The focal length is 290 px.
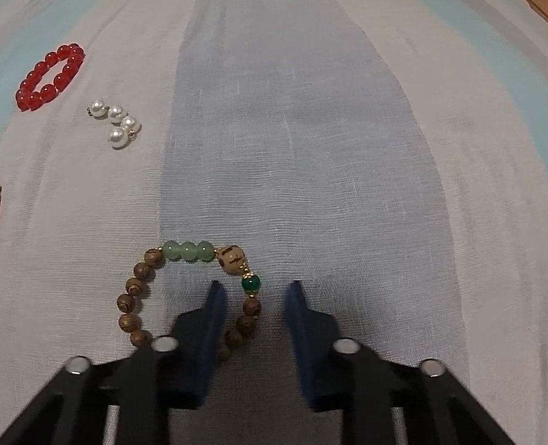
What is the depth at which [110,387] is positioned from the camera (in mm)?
60

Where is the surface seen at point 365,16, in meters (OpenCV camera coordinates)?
(0.092, -0.200, 0.221)

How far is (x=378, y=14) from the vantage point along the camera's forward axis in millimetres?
227

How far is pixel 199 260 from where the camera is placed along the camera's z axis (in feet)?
0.400

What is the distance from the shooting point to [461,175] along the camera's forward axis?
0.150 metres

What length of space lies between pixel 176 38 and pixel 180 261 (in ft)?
0.588

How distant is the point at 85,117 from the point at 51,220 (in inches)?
2.85

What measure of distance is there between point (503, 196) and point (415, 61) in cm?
12.9

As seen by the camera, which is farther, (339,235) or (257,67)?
(257,67)

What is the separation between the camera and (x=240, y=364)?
0.352 ft

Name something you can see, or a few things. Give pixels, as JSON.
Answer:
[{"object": "wooden bead bracelet", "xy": [138, 284]}]

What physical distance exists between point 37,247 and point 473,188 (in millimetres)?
253

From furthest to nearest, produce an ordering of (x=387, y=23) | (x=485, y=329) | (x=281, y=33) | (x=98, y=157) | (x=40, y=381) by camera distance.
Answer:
(x=387, y=23) → (x=281, y=33) → (x=98, y=157) → (x=485, y=329) → (x=40, y=381)

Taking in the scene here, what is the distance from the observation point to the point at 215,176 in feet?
0.451

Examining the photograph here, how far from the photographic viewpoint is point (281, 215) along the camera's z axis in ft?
0.434

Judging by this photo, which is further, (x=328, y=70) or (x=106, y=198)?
(x=328, y=70)

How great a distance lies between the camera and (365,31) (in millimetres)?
206

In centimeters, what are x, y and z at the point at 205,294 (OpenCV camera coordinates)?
(-2.9, 3.0, 11.6)
